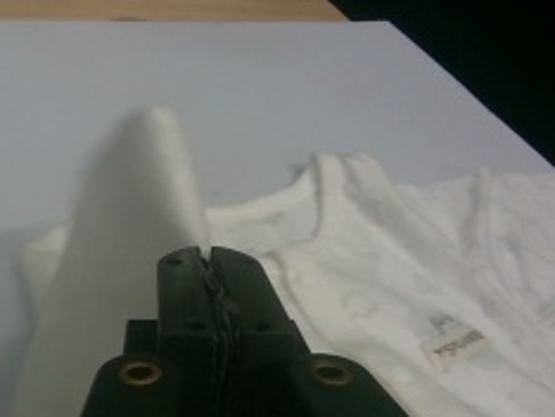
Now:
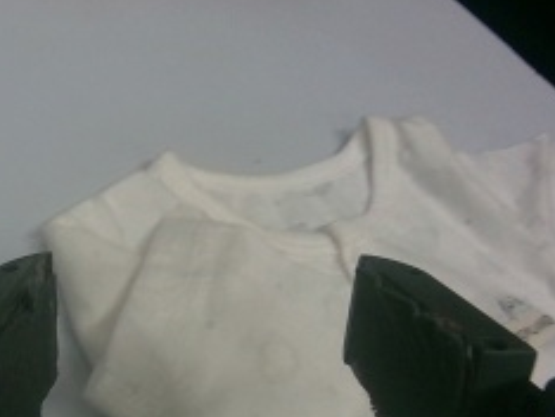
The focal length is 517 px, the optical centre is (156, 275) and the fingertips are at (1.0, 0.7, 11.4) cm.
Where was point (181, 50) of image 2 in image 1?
[153, 94]
